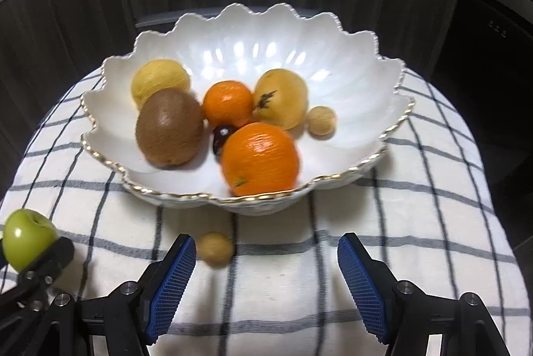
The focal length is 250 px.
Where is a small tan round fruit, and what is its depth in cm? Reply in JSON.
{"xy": [216, 249], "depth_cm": 14.9}
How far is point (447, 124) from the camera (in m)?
0.245
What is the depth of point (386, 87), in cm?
19.3
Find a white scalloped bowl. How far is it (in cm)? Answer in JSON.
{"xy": [241, 43], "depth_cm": 29.0}
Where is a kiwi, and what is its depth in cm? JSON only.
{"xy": [168, 131], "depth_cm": 17.1}
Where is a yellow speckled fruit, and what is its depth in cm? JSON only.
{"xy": [157, 74], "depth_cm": 20.0}
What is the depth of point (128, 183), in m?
0.113
